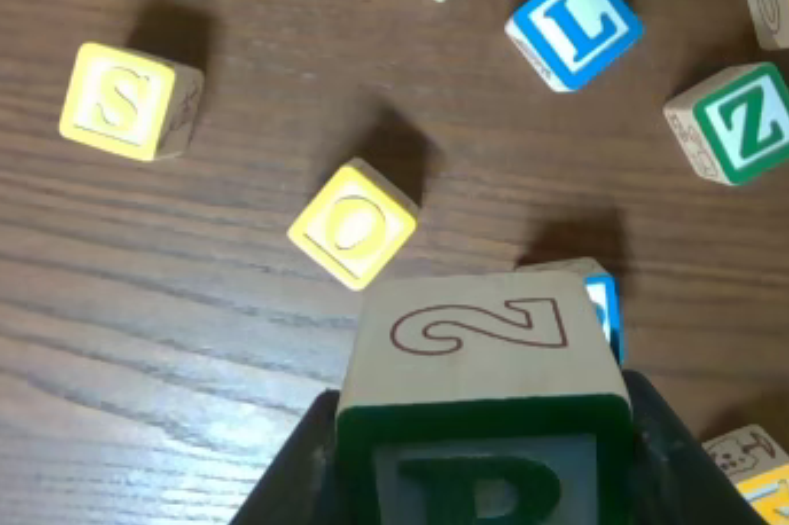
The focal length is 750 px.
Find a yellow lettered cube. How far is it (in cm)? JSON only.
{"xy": [354, 225], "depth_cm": 22.8}
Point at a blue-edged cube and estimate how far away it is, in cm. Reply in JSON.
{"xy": [572, 30], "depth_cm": 22.5}
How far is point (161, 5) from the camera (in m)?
0.250
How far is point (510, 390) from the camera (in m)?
0.075
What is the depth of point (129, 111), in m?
0.224
